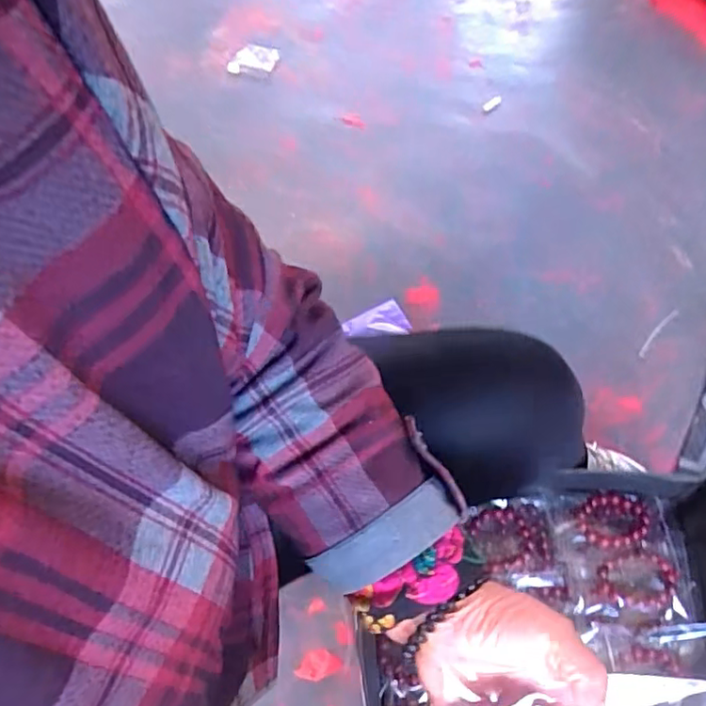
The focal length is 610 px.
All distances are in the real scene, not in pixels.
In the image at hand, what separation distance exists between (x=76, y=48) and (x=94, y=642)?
0.574ft

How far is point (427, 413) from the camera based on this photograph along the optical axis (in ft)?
1.444

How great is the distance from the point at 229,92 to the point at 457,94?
1.401 ft

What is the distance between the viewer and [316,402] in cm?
33.9

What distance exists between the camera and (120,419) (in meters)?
0.205

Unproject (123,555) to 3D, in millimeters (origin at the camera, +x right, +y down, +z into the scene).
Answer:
(-80, 72, 212)

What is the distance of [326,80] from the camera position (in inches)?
47.65

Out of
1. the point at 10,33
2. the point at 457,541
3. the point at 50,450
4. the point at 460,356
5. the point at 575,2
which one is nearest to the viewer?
the point at 10,33

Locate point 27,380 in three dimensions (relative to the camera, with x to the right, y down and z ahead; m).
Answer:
(-0.089, 0.010, 0.180)

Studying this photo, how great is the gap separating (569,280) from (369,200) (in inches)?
14.08

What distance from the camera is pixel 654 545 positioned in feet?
2.214

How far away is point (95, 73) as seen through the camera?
18.4 cm

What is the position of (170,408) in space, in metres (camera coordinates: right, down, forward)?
(-0.065, 0.022, 0.228)

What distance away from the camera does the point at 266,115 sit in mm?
1236

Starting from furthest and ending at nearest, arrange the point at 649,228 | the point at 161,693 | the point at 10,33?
the point at 649,228 → the point at 161,693 → the point at 10,33

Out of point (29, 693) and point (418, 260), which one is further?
point (418, 260)

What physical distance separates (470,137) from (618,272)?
0.355m

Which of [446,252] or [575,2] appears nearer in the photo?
[446,252]

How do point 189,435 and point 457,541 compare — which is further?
point 457,541

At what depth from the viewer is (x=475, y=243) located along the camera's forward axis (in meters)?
1.085

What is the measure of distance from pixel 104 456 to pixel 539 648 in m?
0.230

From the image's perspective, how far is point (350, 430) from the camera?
1.104ft

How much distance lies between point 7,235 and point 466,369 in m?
0.323
